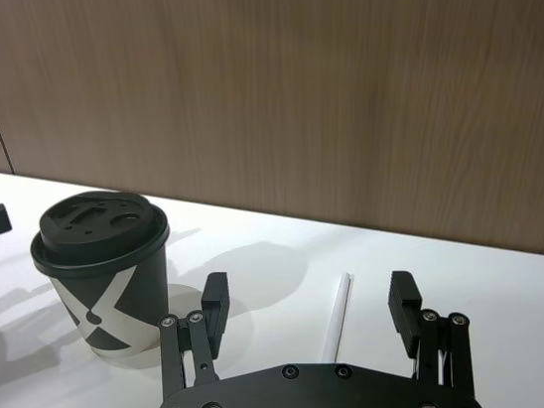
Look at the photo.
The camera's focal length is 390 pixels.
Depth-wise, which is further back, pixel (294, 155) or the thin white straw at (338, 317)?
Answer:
Pixel (294, 155).
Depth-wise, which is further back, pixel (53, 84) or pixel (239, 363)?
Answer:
Pixel (53, 84).
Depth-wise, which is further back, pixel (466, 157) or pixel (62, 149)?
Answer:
Pixel (62, 149).
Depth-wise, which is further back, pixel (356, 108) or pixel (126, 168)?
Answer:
Pixel (126, 168).
